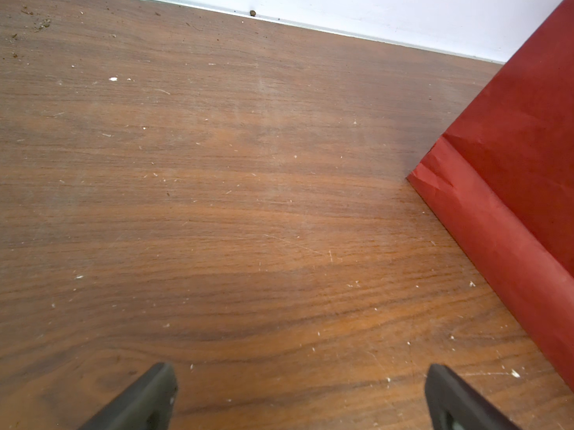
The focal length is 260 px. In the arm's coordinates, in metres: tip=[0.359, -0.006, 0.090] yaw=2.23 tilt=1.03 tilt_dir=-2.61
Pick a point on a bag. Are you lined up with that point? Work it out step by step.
Bag: pixel (571, 169)
Spot straight below the gripper: (271, 368)
Gap right in the picture ≈ 0.160 m
Gap up in the picture ≈ 0.092 m
Picture right, in the arm's axes = (cos(yaw), sin(yaw)) = (cos(2.23), sin(2.23)) = (-0.612, 0.790)
Picture up, in the arm's axes = (-sin(yaw), cos(yaw)) = (-0.790, -0.612)
Move = gap right × picture right + gap up × picture up = 0.160 × (-0.612, 0.790) + 0.092 × (-0.790, -0.612) = (-0.171, 0.070) m
New position = tip + move = (0.359, -0.006) + (-0.171, 0.070) = (0.188, 0.064) m
Distance to move = √((-0.171)² + 0.070²) = 0.185 m
Lined up (within 0.02 m)? 0.185 ≥ 0.02, so no
